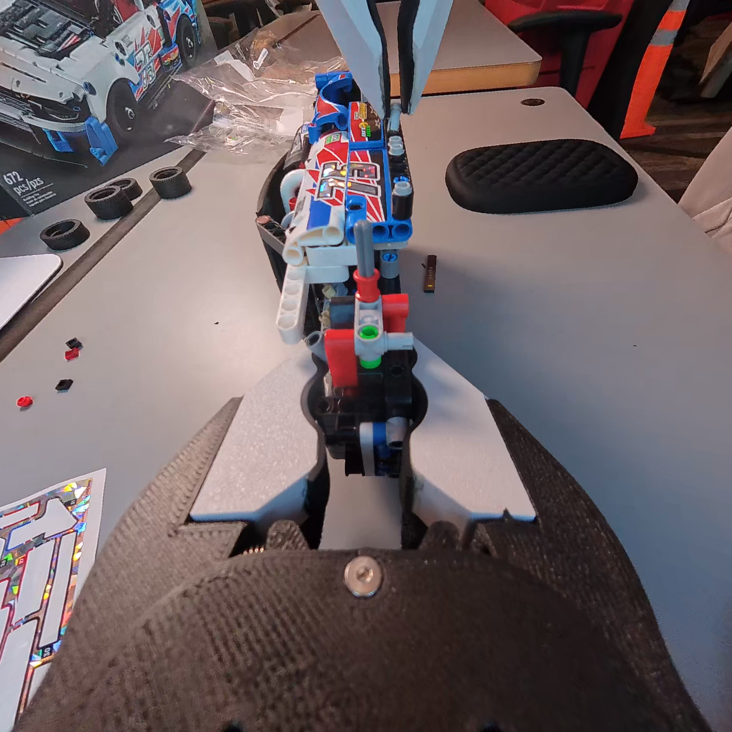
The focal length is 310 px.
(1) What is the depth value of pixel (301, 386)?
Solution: 99 mm
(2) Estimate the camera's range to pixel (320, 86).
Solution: 184 mm
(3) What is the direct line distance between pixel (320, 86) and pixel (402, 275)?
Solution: 137 mm
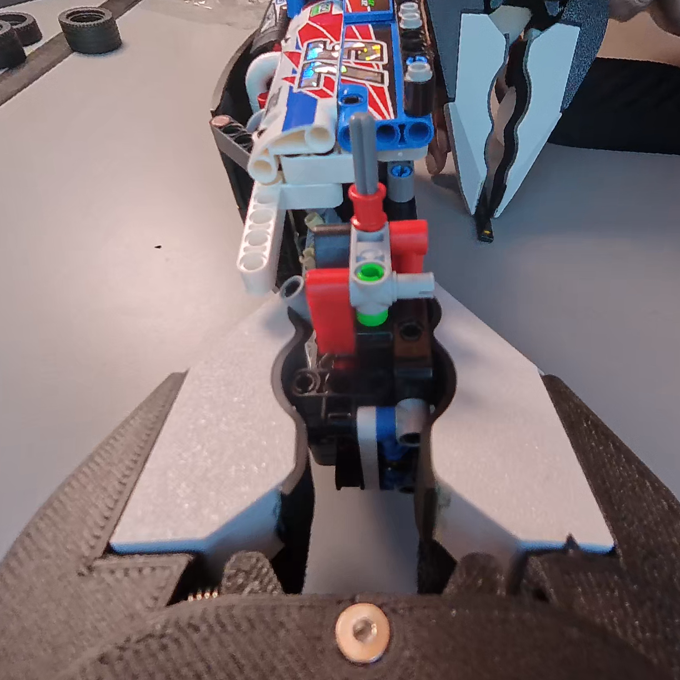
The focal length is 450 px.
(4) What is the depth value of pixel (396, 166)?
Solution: 116 mm
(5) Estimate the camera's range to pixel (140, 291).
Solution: 230 mm
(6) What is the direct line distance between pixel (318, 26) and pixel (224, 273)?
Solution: 129 mm
